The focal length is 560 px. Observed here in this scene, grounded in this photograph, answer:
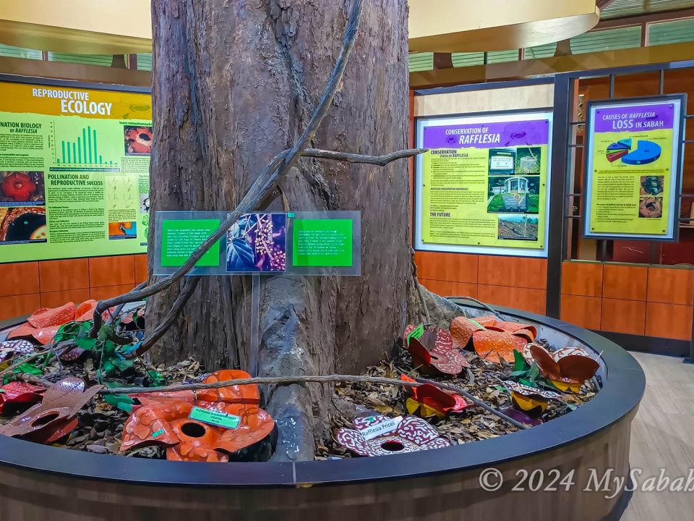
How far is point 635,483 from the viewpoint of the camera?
2.25 metres

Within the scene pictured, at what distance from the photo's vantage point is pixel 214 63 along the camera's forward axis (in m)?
1.90

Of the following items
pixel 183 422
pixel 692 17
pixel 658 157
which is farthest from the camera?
pixel 692 17

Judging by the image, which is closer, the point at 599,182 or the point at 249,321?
the point at 249,321

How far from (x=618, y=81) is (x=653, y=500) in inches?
233

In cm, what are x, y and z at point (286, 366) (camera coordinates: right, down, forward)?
(-18, 31, 164)

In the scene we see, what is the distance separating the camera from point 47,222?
14.5ft

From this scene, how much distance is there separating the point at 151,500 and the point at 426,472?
584 mm

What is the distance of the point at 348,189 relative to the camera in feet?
6.55

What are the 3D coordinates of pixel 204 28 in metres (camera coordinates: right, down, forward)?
(-0.50, -0.81, 1.92)

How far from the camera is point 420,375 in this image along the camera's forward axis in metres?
2.15

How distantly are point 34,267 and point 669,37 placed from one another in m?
7.55

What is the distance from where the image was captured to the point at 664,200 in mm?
4384

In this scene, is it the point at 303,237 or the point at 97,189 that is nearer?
the point at 303,237

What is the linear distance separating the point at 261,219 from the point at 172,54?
87 centimetres

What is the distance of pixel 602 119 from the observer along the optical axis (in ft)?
14.7

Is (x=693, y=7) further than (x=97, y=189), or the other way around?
(x=693, y=7)

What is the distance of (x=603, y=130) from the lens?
4.49 meters

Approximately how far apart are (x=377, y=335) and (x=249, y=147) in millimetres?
877

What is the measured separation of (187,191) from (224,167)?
1.06 feet

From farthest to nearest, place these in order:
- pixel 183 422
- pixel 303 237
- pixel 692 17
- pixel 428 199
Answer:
pixel 692 17 > pixel 428 199 > pixel 303 237 > pixel 183 422

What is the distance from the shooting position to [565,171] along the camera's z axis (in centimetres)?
464

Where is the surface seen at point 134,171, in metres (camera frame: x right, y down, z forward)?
(-1.87, -0.78, 4.80)
